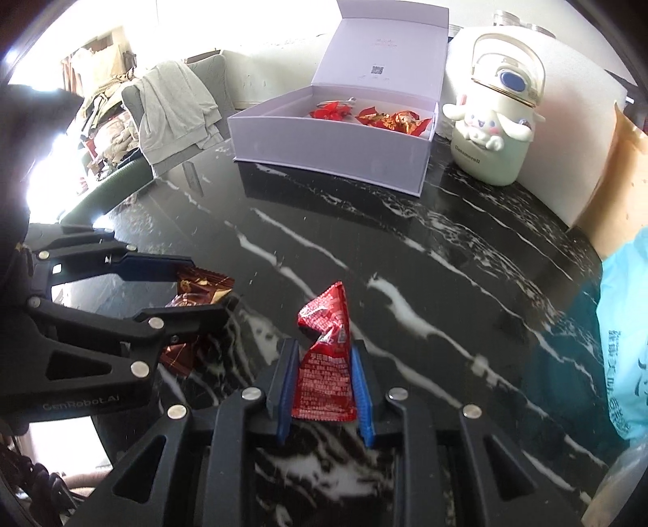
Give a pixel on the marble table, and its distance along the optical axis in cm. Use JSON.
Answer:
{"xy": [405, 251], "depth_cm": 17.5}

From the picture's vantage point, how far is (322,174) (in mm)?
241

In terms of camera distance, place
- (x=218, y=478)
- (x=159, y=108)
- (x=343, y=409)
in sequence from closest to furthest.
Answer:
(x=218, y=478) < (x=343, y=409) < (x=159, y=108)

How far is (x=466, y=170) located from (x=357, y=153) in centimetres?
14.3

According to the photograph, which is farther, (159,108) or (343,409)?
(159,108)

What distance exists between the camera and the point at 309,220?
19.7 cm

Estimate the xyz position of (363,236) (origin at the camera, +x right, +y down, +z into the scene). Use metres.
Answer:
(0.030, -0.033, 0.184)

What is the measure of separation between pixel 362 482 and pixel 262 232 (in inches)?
7.12

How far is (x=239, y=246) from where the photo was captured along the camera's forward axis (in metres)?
0.182

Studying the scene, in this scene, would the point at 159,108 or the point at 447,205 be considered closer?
the point at 447,205

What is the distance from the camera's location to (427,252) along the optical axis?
17.4 centimetres

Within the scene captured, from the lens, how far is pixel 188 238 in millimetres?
192

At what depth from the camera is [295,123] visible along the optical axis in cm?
20.9

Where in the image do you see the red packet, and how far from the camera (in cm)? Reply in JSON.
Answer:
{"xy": [326, 365], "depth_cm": 11.3}

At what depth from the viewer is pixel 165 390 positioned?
0.117 meters

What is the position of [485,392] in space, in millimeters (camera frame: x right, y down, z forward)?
(94, 64, 111)

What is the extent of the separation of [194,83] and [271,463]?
43.26 inches

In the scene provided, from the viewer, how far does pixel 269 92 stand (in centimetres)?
76.9

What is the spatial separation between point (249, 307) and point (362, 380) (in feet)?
0.295
